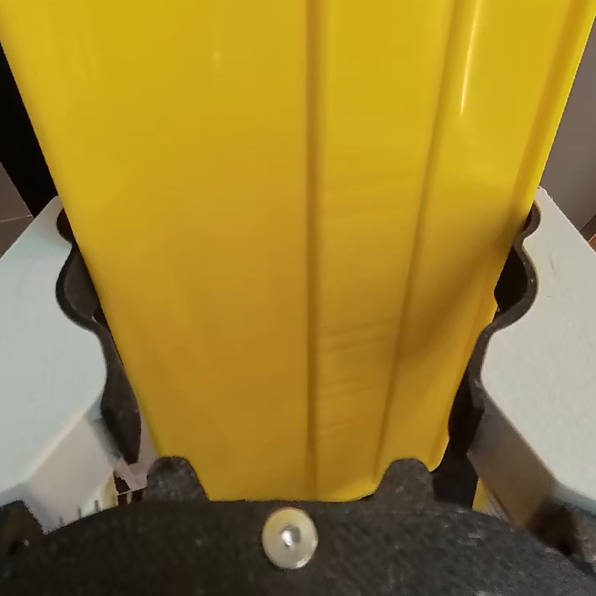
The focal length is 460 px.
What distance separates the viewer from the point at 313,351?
12.9cm

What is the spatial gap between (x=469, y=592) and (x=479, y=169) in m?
0.080

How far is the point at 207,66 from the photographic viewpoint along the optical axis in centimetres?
7.6

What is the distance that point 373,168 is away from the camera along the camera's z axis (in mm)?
95

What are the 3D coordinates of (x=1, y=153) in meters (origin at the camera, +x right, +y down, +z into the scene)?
(-0.161, -0.080, 0.238)

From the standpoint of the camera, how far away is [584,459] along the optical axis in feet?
0.217

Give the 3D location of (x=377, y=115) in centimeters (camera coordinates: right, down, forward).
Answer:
(1.6, -3.7, 8.7)

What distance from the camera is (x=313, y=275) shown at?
11.2 centimetres

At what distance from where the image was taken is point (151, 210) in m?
0.093

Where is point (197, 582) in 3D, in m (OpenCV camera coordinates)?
(-0.010, 0.028, 0.052)

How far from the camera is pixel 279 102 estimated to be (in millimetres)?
82

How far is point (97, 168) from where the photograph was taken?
0.085 m

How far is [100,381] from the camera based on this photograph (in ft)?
0.246
